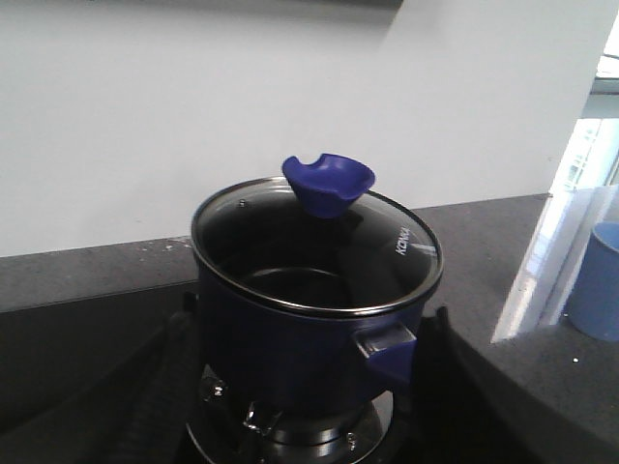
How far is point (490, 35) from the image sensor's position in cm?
60.8

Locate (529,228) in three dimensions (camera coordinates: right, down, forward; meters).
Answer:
(0.309, 0.022, 0.676)

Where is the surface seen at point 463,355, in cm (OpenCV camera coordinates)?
(3.0, 2.8, 9.5)

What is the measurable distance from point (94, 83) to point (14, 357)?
0.253 meters

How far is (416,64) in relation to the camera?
0.592 metres

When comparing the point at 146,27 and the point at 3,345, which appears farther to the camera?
the point at 146,27

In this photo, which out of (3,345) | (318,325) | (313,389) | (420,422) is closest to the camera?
(420,422)

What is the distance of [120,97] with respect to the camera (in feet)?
1.554

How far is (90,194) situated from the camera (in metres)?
0.507

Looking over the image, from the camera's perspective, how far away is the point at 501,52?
2.055ft

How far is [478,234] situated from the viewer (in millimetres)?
647

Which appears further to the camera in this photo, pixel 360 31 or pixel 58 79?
pixel 360 31

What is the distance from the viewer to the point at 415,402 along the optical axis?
107 millimetres

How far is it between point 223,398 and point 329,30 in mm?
393

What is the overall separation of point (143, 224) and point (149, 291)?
0.330 ft

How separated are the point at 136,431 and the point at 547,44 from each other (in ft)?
2.354

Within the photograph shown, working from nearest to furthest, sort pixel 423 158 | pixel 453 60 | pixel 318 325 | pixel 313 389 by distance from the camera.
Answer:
pixel 318 325 < pixel 313 389 < pixel 453 60 < pixel 423 158

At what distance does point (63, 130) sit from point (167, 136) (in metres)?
0.098

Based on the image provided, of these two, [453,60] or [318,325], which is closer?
[318,325]

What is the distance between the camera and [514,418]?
0.076 m

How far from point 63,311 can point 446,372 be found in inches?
16.94

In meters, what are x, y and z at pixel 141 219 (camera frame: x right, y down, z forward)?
(-0.191, 0.008, 0.544)

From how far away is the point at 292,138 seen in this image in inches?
22.39
